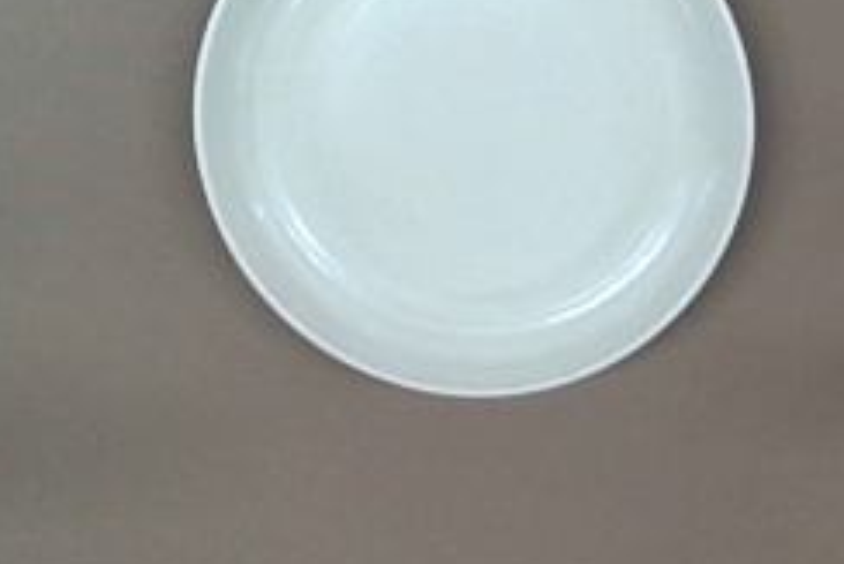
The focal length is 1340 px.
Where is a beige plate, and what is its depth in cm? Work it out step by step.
Location: (479, 119)
Edge pixels: (195, 119), (755, 119)
Apparent size = 755 - 195 = 560 px
Physical size ≈ 19.8 cm
Distance from the camera = focal length * physical size / apparent size = 1340 * 19.8 / 560 = 47.4 cm
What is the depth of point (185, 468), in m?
0.55
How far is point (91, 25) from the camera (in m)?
0.49
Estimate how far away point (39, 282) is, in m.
0.52
